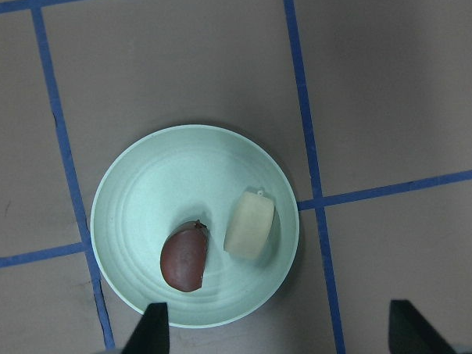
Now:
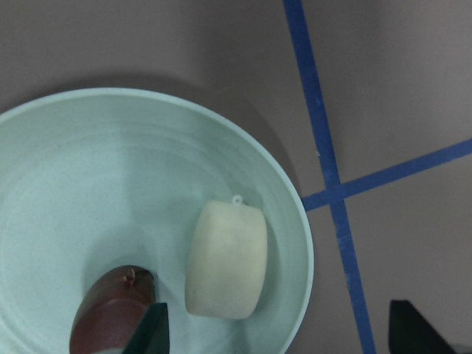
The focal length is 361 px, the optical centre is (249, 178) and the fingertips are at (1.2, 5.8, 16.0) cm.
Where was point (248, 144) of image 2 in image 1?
[270, 163]
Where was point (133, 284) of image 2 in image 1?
[198, 227]
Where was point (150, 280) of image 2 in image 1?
[206, 230]
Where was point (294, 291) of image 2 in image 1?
[286, 253]
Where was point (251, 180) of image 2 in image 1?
[269, 184]
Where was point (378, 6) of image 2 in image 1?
[352, 98]
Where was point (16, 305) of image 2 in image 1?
[132, 235]
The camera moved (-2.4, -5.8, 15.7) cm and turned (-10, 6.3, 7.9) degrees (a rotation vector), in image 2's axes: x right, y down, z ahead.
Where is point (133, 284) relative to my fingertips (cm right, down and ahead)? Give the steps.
In image 1: (198, 227)
Lens distortion: small
Without the rotation = (198, 227) rotated by (10, -6.3, -7.9) degrees = (160, 174)
Shift in y = 174 - 284 = -110 px
Pixels from centre = 174 - 178 = -4 px
Depth = (focal length * move down - pixels from centre * move ahead) / shift = (361 * (-5.8) - (-4) * 15.7) / (-110) = (-2093.8 - (-62.8)) / (-110) = -2031 / (-110) = 18.5 cm
Right of the camera = (x - centre x) * depth / focal length = (133 - 249) * 18.5 / 361 = -5.9 cm
Down from the camera = (y - centre y) * depth / focal length = (284 - 178) * 18.5 / 361 = 5.4 cm
Offset = (right, down, depth) - fingertips = (-5.9, 5.4, 18.5) - (1.2, 5.8, 16.0) = (-7.1, -0.4, 2.5) cm
Between the fingers? no
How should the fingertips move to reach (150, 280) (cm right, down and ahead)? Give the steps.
In image 1: (206, 230)
Lens distortion: small
Without the rotation = (206, 230) rotated by (10, -6.3, -7.9) degrees = (169, 175)
Shift in y = 175 - 280 = -105 px
Pixels from centre = 175 - 178 = -3 px
Depth = (focal length * move down - pixels from centre * move ahead) / shift = (361 * (-5.8) - (-3) * 15.7) / (-105) = (-2093.8 - (-47.1)) / (-105) = -2046.7 / (-105) = 19.5 cm
Right of the camera = (x - centre x) * depth / focal length = (150 - 249) * 19.5 / 361 = -5.3 cm
Down from the camera = (y - centre y) * depth / focal length = (280 - 178) * 19.5 / 361 = 5.5 cm
Offset = (right, down, depth) - fingertips = (-5.3, 5.5, 19.5) - (1.2, 5.8, 16.0) = (-6.5, -0.3, 3.5) cm
Between the fingers? no
